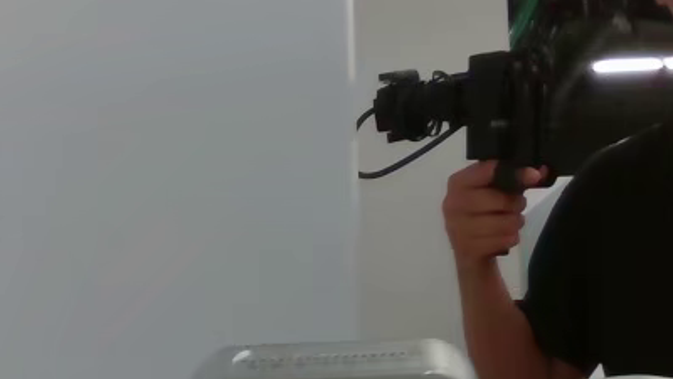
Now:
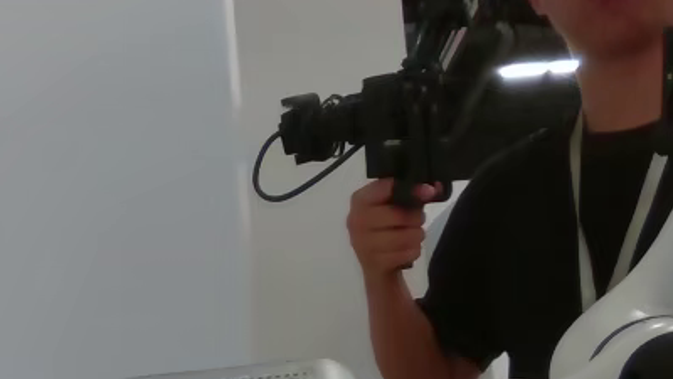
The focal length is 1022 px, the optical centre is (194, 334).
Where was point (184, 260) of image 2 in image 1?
[290, 246]
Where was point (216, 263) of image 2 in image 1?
[323, 251]
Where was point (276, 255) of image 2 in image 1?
[366, 245]
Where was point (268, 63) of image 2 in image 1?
[368, 48]
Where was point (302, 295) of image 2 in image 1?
[390, 287]
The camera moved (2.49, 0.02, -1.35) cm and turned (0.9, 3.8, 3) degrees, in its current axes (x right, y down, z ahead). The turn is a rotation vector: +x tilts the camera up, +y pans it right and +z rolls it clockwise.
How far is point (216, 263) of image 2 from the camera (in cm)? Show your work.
Same point in image 1: (323, 251)
Lens distortion: small
Without the rotation = (323, 251) rotated by (-0.9, -3.8, -3) degrees = (250, 263)
Shift in x = 250 - 216 = 34 px
Pixels from centre = 250 - 194 = 56 px
Depth = (focal length * move right - pixels from centre * move ahead) / shift = (1022 * 2.49 - 56 * (-1.35)) / 34 = (2544.78 - (-75.6)) / 34 = 2620.38 / 34 = 77.1 cm
